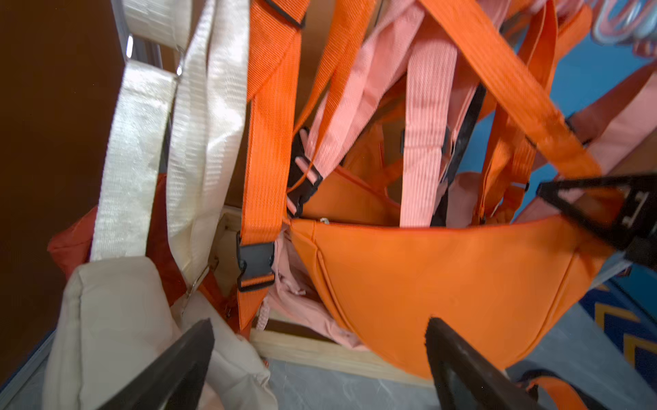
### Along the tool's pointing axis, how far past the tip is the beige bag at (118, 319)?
3.5 centimetres

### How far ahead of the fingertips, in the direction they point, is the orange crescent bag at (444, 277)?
13.1 centimetres

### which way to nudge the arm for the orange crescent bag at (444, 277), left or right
right

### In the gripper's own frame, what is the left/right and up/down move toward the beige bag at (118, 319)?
left 12.8 centimetres, down 4.0 centimetres

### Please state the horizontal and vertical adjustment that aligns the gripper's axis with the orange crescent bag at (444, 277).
right 13.8 centimetres, down 10.0 centimetres

